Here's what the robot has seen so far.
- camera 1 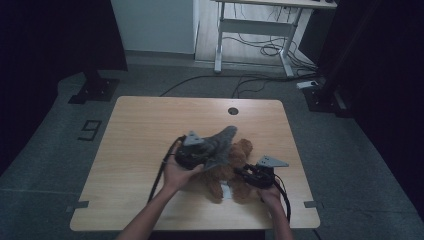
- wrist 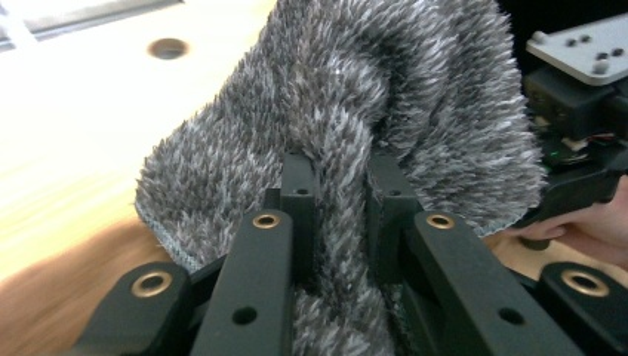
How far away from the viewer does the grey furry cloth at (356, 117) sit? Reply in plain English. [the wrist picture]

Seen from the camera, the grey furry cloth at (356, 117) lies at a depth of 4.0 inches.

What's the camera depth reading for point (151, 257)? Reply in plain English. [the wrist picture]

The distance between the lens and point (151, 257) is 9.2 inches.

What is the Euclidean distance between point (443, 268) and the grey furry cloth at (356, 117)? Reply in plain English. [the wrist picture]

The segment joining point (443, 268) and the grey furry cloth at (356, 117) has a length of 2.1 inches.

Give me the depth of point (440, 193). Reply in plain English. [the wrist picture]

From the lens, point (440, 193) is about 4.7 inches away.

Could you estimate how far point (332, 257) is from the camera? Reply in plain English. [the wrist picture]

Point (332, 257) lies at roughly 3.7 inches from the camera.

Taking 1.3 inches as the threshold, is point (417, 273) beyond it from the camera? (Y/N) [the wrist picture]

Y

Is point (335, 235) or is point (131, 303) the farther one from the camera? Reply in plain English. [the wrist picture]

Of point (335, 235) and point (131, 303), the more remote from the camera is point (335, 235).

